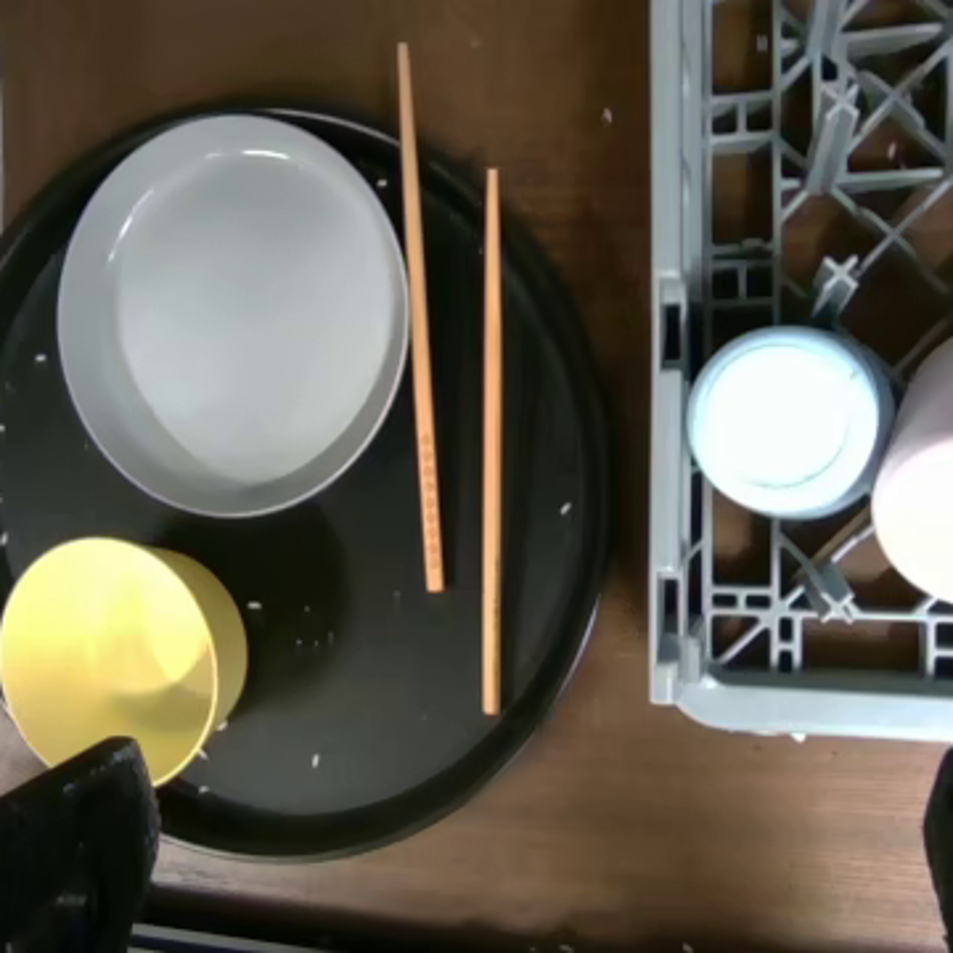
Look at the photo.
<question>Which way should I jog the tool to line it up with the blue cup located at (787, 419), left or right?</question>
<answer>right</answer>
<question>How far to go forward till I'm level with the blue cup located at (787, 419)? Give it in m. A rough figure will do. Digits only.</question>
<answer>0.18</answer>
